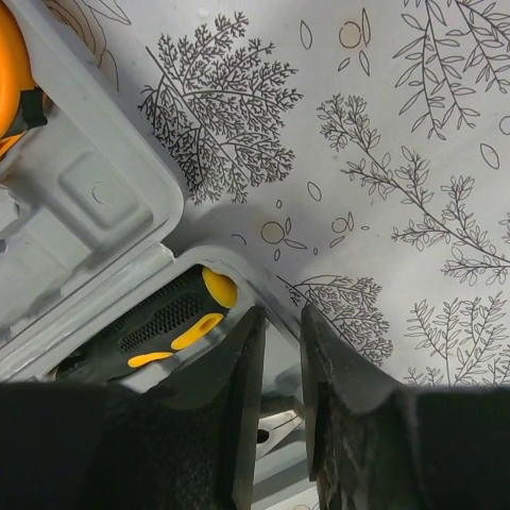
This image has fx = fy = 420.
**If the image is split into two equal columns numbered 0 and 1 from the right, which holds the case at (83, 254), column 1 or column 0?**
column 1

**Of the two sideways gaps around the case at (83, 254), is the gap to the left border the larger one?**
no

